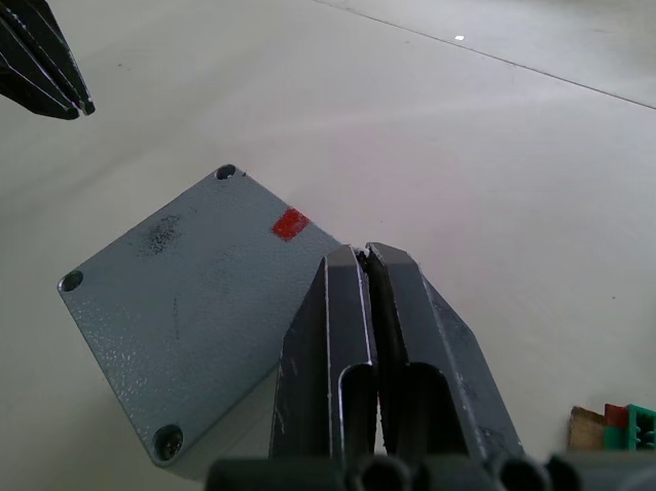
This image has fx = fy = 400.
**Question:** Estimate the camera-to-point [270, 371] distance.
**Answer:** 97 mm

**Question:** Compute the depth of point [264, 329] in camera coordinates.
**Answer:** 102 mm

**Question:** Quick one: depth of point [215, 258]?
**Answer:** 118 mm

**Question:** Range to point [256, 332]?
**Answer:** 102 mm

